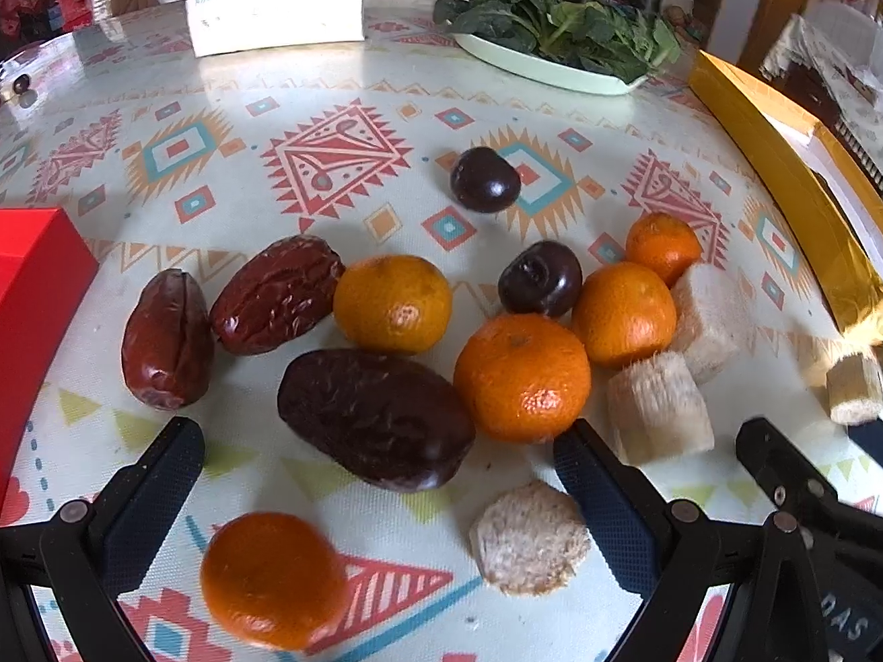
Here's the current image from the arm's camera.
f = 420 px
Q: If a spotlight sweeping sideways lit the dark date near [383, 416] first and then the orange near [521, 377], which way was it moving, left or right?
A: Right.
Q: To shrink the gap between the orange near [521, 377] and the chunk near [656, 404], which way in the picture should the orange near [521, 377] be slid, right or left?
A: Right.
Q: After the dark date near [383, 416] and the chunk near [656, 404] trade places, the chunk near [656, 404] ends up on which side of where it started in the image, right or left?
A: Left.
